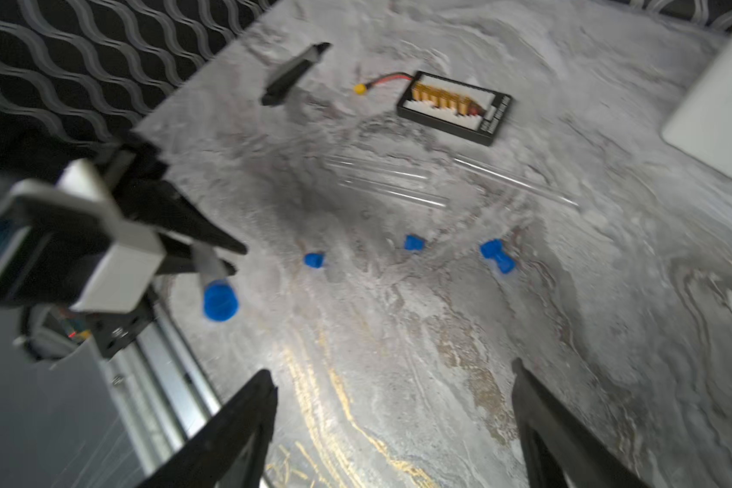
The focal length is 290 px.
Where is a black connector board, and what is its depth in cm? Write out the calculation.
Location: (452, 106)
Opposite edges: (402, 93), (502, 121)
Apparent span = √((502 − 402)² + (121 − 93)²) = 104 px
True span ≈ 14.4 cm
Depth = focal length × true span / apparent span = 290 × 14.4 / 104 = 40.2 cm
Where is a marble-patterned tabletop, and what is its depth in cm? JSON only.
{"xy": [624, 328], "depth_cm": 27.1}
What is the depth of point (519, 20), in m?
0.454
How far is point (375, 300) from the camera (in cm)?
32.4
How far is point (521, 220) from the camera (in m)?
0.329
